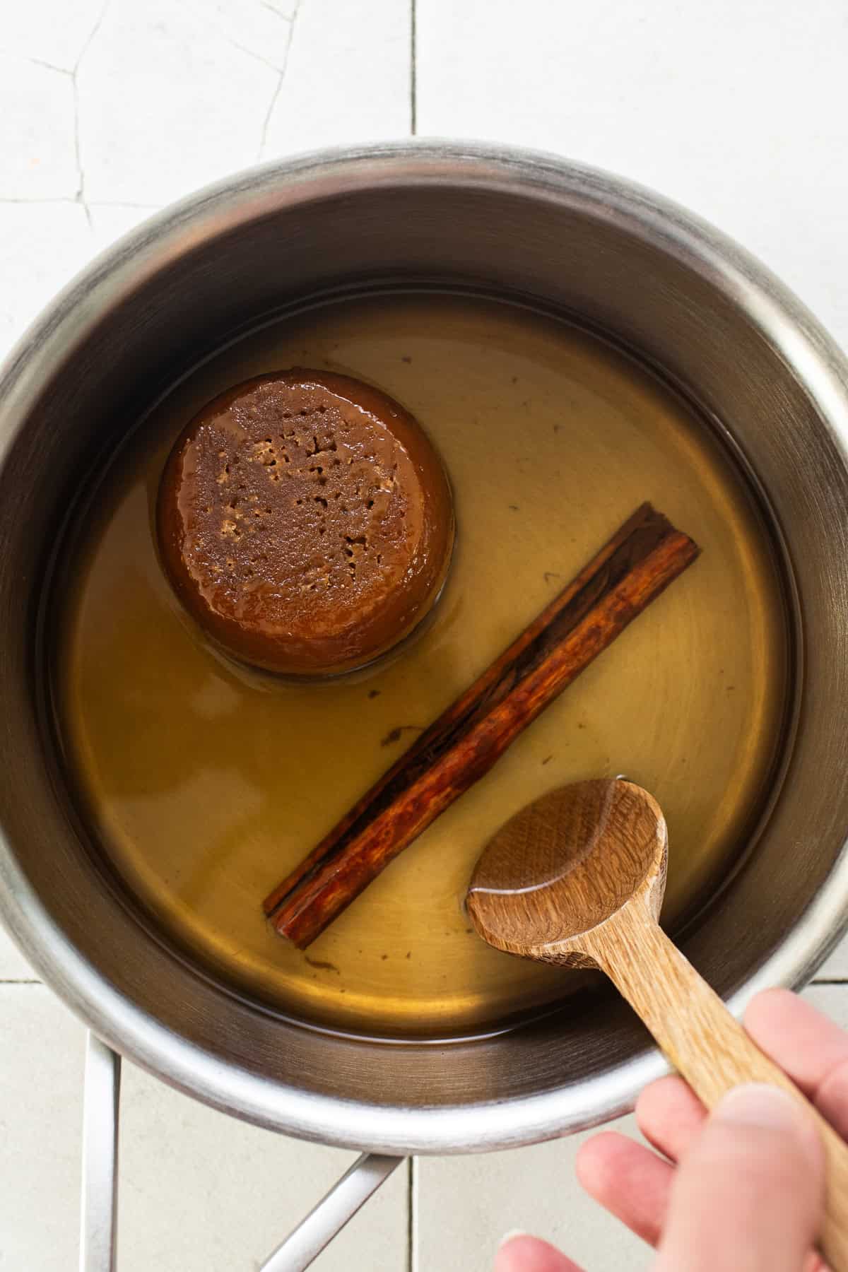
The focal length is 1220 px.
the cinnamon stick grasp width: 1.5 cm
